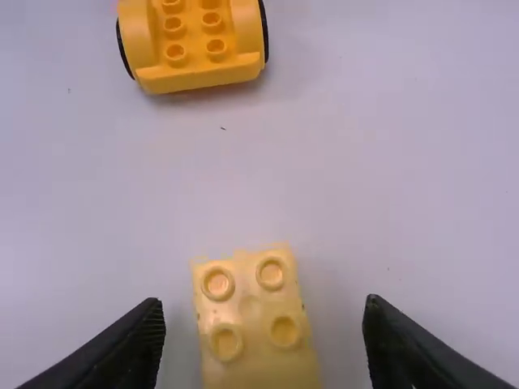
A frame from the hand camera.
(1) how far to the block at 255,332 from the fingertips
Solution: Approximately 0.6 cm.
